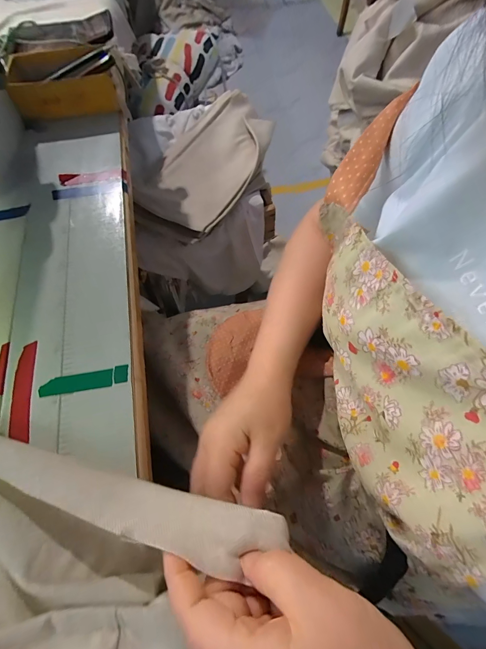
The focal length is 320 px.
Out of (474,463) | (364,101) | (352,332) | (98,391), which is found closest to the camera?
(474,463)

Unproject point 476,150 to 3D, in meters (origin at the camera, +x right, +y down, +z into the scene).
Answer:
(0.127, -0.097, 0.176)

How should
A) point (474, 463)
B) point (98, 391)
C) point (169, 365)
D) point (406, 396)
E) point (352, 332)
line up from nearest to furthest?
point (474, 463) < point (406, 396) < point (352, 332) < point (98, 391) < point (169, 365)

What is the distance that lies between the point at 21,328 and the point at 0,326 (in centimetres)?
2.3

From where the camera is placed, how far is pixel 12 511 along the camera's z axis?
0.770 ft

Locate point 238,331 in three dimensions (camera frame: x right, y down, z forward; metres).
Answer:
(-0.009, 0.007, 0.477)

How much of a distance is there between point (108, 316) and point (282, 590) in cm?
39.9

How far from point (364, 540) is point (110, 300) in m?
0.410

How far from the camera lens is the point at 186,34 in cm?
97.6

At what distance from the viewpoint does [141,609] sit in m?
0.201

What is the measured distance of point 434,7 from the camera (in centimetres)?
52.0

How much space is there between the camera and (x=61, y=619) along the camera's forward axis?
0.200 metres

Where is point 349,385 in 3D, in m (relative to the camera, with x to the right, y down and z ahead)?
(0.092, 0.051, 0.292)

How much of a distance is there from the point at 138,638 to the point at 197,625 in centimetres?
6.9

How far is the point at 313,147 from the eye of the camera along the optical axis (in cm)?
155.5

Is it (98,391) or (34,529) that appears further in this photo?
(98,391)

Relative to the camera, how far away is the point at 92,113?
0.438m

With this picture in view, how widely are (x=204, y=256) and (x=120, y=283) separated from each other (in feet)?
0.854

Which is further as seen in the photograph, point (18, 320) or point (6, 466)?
point (18, 320)

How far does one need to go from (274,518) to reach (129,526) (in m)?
0.089

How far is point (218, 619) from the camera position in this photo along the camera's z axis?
0.162 meters

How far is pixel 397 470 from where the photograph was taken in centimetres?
22.0
